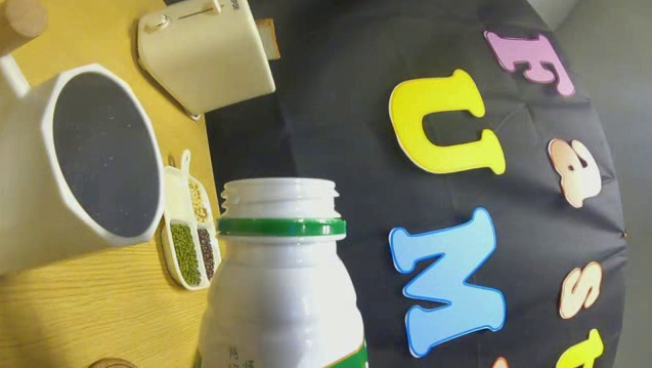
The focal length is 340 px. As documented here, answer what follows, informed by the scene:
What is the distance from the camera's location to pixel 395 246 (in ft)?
2.252

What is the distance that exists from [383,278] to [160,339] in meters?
0.525

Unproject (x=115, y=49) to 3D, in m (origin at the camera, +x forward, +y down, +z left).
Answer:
(0.311, -0.197, 0.235)

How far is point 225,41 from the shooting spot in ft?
1.129

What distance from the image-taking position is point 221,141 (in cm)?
70.1

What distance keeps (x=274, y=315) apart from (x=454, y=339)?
0.759 meters

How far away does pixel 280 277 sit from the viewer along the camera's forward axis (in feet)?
0.268

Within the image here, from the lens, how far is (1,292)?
0.320 feet

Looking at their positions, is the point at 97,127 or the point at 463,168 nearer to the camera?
the point at 97,127

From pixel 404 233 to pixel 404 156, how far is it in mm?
189

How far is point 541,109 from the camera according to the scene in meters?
0.771

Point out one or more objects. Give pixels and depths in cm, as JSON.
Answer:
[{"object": "small white divided dish", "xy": [189, 234], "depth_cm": 34.6}, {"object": "cream toaster-like appliance", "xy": [206, 49], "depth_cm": 34.8}, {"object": "white plastic bottle", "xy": [279, 341], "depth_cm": 7.4}, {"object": "white faceted cup", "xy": [44, 172], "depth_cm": 6.4}]

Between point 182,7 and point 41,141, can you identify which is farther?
point 182,7

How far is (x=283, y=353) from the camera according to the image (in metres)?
0.073

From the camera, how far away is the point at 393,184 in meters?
0.707

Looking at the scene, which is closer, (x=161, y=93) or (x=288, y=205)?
(x=288, y=205)

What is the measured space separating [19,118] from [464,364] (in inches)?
34.99

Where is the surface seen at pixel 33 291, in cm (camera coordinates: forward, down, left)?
(12.1, 5.9, 15.8)
